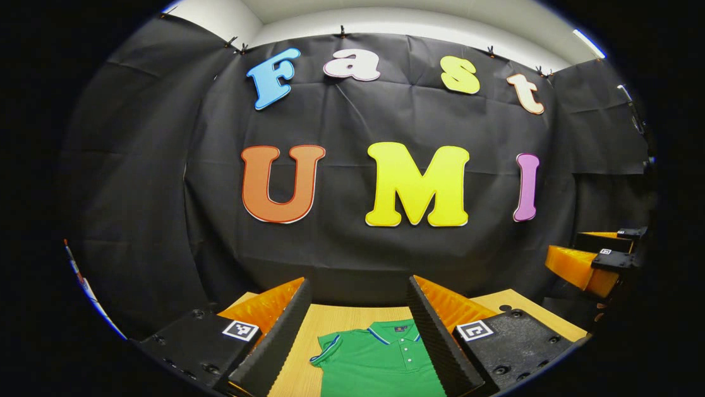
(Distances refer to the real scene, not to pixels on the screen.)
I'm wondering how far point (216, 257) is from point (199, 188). 29.3 cm
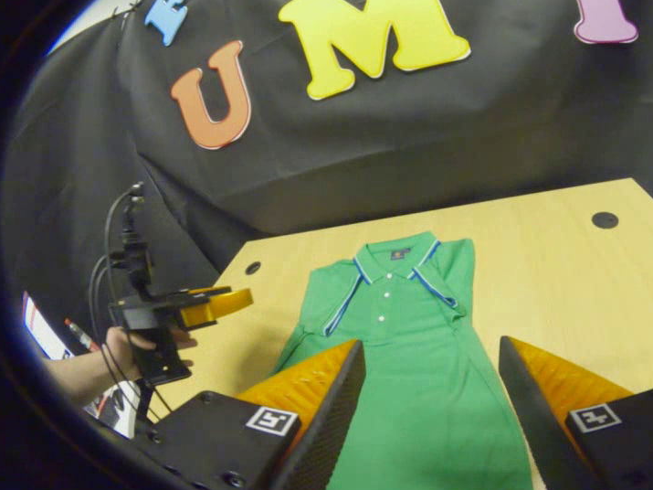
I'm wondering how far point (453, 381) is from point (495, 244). 30.1 cm
